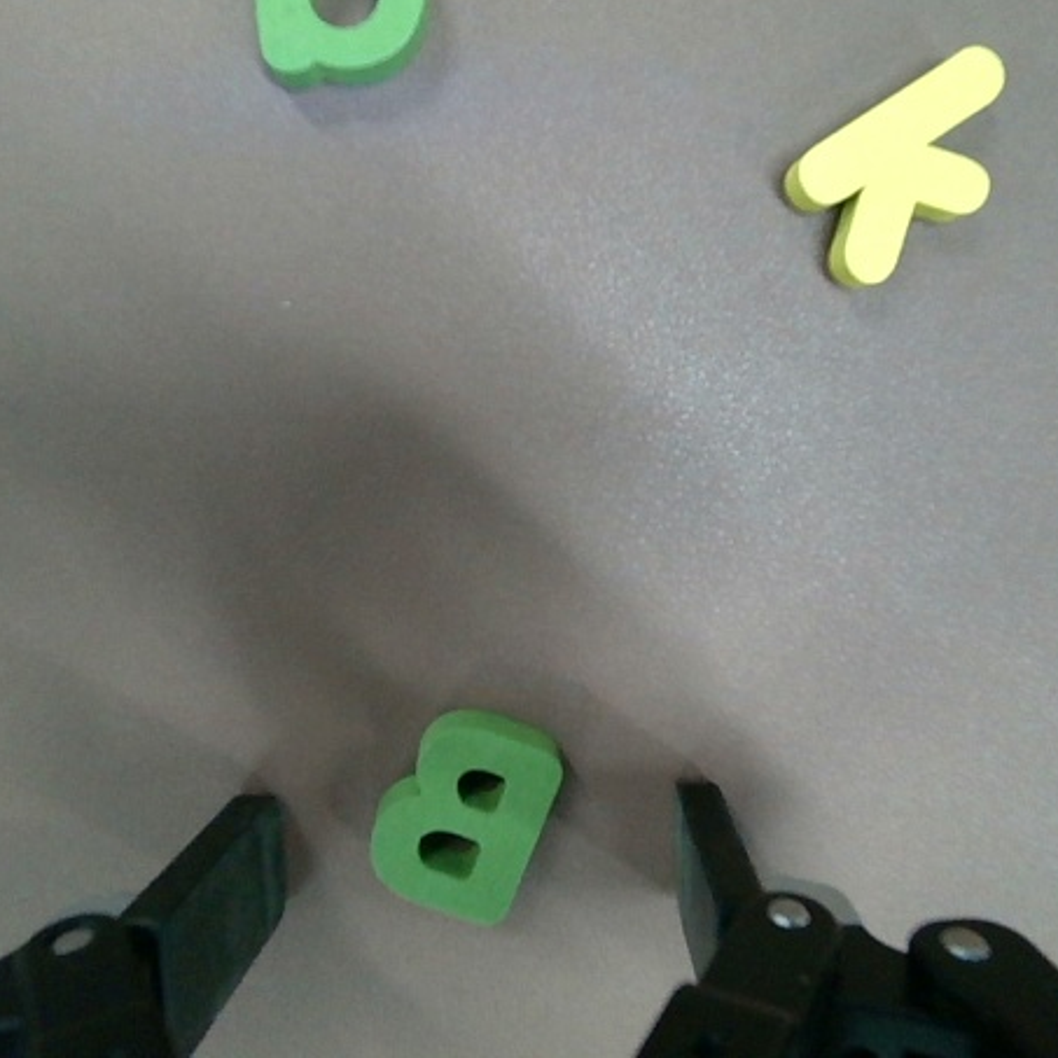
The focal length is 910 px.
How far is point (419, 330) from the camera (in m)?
0.14
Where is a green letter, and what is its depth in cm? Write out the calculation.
Location: (307, 52)
Edges: (258, 12), (426, 12)
Apparent size = 426 - 258 = 168 px
Real size: about 2.4 cm
Distance from the camera = focal length * real size / apparent size = 910 * 2.4 / 168 = 13.0 cm
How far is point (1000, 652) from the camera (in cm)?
14.6
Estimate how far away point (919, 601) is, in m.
0.14
